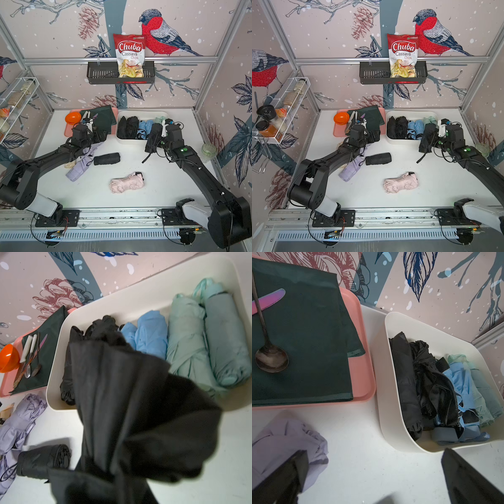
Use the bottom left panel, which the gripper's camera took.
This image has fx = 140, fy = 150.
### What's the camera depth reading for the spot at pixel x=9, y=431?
~34.1 centimeters

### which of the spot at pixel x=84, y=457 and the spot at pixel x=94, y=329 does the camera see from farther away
the spot at pixel x=94, y=329

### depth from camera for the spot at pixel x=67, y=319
~36.7 centimeters

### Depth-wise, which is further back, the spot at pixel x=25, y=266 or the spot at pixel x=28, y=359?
the spot at pixel x=28, y=359

